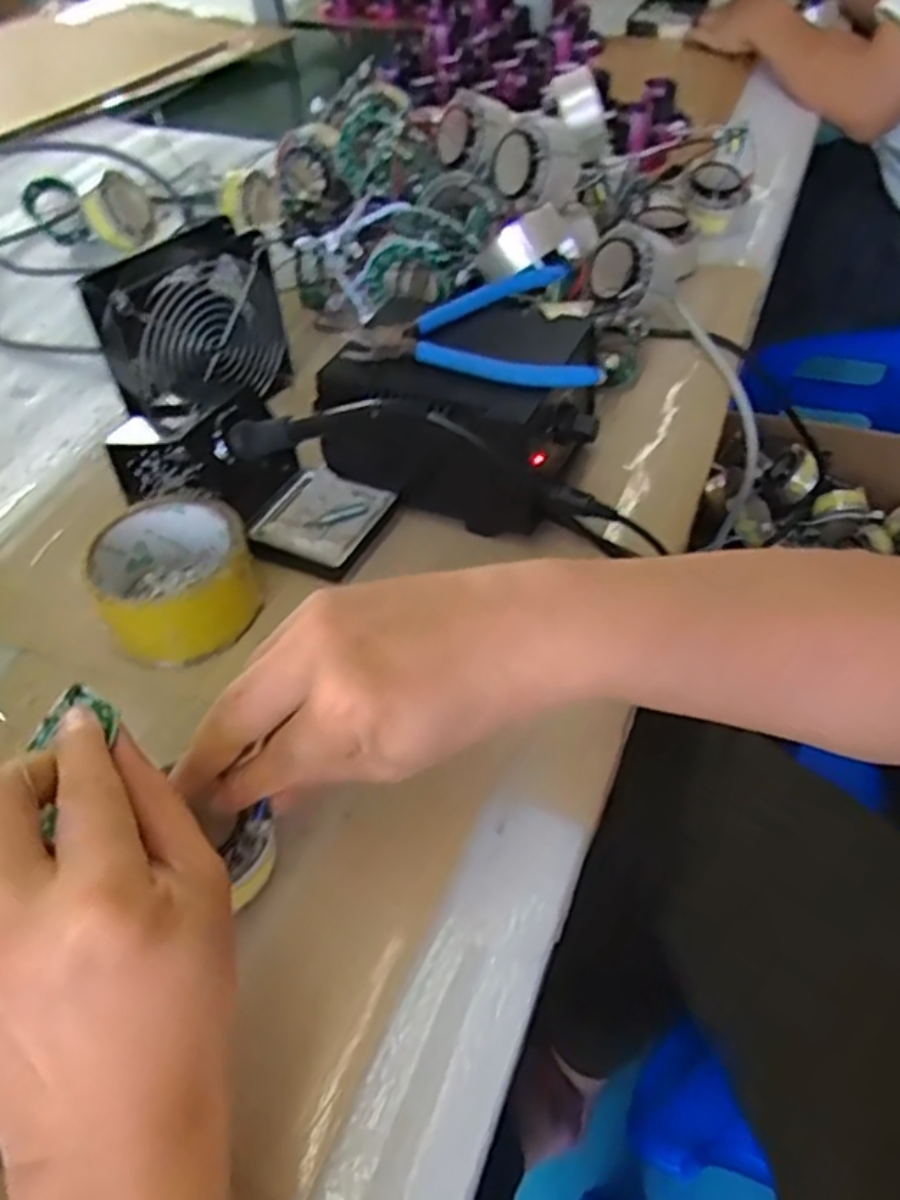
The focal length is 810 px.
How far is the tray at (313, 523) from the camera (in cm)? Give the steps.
Edge pixels: (249, 541), (396, 499)
Physical size parallel to the image plane ~ 9.2 cm
Apparent size = sqrt((396 - 249)**2 + (541 - 499)**2) = 153 px
Distance from the camera = focal length * physical size / apparent size = 810 * 9.2 / 153 = 48.7 cm
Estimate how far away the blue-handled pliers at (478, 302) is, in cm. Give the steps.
Edge pixels: (343, 353), (569, 275)
Physical size parallel to the image plane ~ 14.1 cm
Apparent size = sqrt((569 - 343)**2 + (353 - 275)**2) = 239 px
Distance from the camera = focal length * physical size / apparent size = 810 * 14.1 / 239 = 47.8 cm
